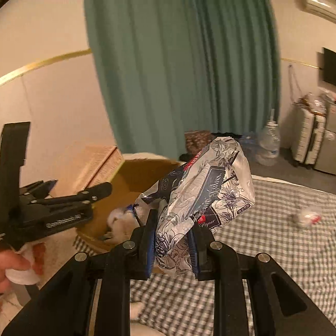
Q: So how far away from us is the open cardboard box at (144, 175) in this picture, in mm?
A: 490 mm.
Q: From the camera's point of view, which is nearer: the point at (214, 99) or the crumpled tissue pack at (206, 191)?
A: The crumpled tissue pack at (206, 191).
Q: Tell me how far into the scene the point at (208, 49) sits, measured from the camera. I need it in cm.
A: 147.3 cm.
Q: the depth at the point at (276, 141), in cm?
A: 125.8 cm.
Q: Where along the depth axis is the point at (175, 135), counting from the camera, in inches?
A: 52.3 in.
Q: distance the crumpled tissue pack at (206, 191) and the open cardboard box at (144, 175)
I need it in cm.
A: 39.3 cm.
